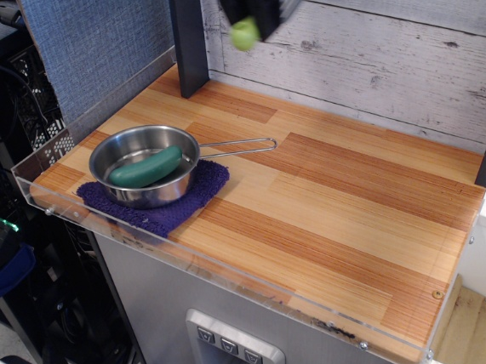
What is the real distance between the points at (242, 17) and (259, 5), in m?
0.04
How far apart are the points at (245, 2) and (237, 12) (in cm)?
1.3
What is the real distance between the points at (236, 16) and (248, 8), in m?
0.02
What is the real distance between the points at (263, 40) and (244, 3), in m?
0.04
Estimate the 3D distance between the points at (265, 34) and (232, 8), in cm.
3.6
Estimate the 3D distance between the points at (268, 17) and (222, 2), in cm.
4.0
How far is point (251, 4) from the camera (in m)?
0.42
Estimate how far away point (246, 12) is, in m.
0.45
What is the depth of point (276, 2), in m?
0.43
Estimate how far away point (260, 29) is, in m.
0.43
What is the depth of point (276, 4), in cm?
43.5
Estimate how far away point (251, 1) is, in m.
0.41
